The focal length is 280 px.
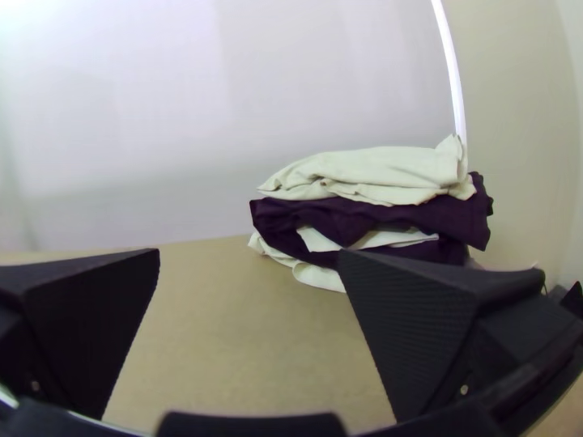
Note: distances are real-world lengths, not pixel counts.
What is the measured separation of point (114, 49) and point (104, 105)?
5.86 inches

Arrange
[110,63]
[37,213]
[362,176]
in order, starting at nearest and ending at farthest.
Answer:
1. [362,176]
2. [110,63]
3. [37,213]

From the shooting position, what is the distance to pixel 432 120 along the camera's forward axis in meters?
0.63

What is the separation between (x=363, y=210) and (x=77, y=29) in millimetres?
817

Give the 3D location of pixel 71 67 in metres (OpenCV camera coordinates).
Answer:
(-0.572, -0.388, 0.478)

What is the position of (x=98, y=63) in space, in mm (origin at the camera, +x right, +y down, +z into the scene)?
(-478, -383, 491)

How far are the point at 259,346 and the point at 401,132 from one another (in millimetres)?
589

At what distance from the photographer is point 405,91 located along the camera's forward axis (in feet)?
1.98

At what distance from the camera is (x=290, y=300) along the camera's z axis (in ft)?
1.11

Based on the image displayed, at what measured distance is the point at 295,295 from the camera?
13.63 inches

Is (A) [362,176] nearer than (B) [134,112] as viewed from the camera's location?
Yes

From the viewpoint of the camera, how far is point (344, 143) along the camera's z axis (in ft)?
2.06

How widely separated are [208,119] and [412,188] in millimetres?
476

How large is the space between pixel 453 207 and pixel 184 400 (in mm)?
314

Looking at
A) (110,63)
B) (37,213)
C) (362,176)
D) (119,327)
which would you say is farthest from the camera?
(37,213)

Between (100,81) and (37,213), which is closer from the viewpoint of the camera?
(100,81)

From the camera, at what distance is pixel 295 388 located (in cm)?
21.0

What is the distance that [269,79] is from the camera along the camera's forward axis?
1.854 ft

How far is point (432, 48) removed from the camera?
0.57m

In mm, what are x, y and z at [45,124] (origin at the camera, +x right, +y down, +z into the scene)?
(-681, -246, 515)

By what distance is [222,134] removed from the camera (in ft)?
1.95

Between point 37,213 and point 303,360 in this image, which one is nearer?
point 303,360

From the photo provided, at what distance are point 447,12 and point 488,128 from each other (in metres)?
0.35
